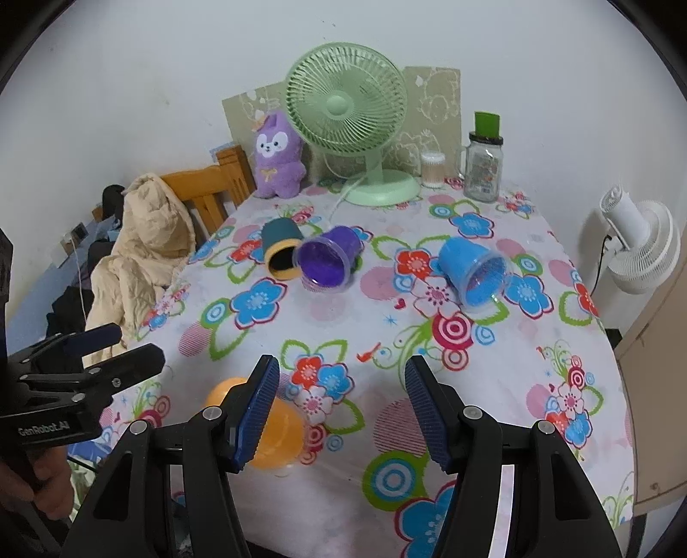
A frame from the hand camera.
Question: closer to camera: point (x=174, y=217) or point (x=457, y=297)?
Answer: point (x=457, y=297)

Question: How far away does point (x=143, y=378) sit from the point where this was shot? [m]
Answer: 0.115 m

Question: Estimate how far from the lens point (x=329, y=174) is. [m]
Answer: 0.654 m

